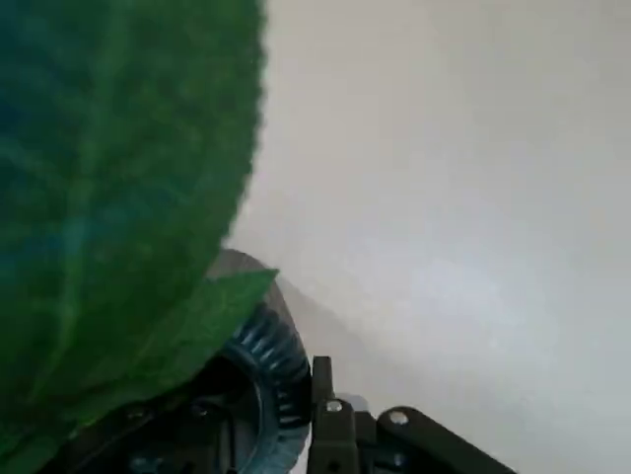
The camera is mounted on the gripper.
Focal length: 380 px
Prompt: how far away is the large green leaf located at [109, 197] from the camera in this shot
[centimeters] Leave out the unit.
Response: 15.4

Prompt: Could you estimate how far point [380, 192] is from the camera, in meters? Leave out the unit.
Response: 0.335

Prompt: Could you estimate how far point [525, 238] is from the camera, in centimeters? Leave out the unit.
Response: 34.4

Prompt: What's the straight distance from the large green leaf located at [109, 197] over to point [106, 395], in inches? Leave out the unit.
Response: 3.0

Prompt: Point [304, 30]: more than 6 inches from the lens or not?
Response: yes

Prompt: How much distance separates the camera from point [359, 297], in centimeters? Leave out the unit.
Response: 33.2

